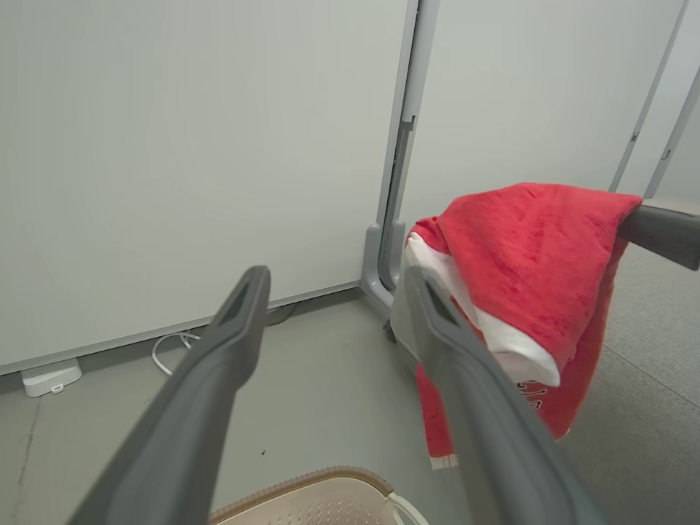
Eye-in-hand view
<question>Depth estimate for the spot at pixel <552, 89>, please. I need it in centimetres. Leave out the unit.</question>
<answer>97.0</answer>
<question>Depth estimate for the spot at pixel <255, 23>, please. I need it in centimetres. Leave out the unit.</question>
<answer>55.9</answer>
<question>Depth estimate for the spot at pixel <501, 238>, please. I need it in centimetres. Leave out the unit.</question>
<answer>17.6</answer>
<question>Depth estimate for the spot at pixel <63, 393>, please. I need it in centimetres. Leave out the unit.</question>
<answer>66.0</answer>
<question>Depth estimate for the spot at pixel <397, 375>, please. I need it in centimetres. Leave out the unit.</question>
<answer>78.4</answer>
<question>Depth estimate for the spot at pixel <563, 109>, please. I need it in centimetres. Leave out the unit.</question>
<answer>103.4</answer>
